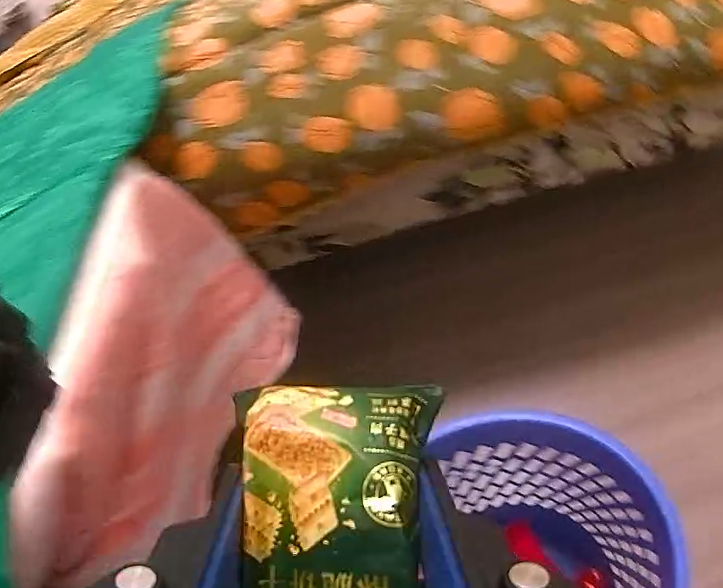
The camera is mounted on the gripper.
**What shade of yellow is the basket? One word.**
Blue

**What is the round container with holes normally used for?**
holding small items or trash

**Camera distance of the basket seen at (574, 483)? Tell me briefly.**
About 391 mm.

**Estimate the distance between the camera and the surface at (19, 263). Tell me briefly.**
The surface at (19, 263) sits about 305 mm away.

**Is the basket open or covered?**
The basket is open at the top.

